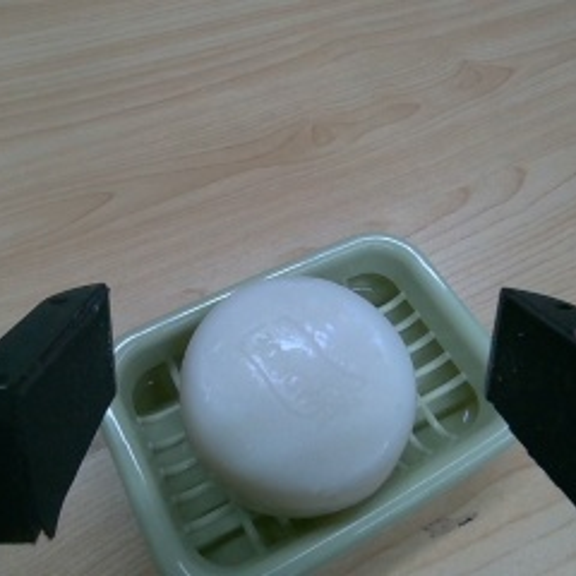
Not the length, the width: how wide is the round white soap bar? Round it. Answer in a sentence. The true width of the round white soap bar is 6 cm.
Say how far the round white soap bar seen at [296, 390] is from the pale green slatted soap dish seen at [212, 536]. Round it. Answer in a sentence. Between the round white soap bar seen at [296, 390] and the pale green slatted soap dish seen at [212, 536], the distance is 5 cm.
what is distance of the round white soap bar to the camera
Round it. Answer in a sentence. From the viewpoint of this photo, the round white soap bar is 14 cm away.
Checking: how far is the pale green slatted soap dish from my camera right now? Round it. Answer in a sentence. From where the picture was taken, the pale green slatted soap dish is about 15 cm away.
